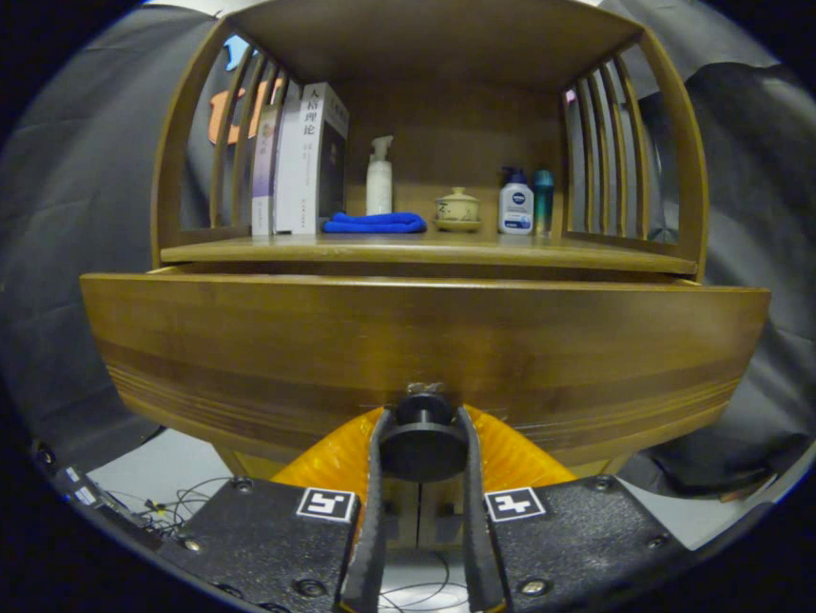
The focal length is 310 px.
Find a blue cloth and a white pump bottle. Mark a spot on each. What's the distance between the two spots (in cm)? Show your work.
Blue cloth: at (388, 221), depth: about 40.8 cm
White pump bottle: at (379, 167), depth: about 47.8 cm
Gap across the image: about 13.5 cm
Depth gap = 47.8 - 40.8 = 7.0 cm
Total distance = sqrt(gap across the image^2 + depth gap^2) = sqrt(13.5^2 + 7.0^2) = 15.2 cm
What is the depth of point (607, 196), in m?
0.38
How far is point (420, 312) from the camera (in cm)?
12.8
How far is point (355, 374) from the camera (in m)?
0.13
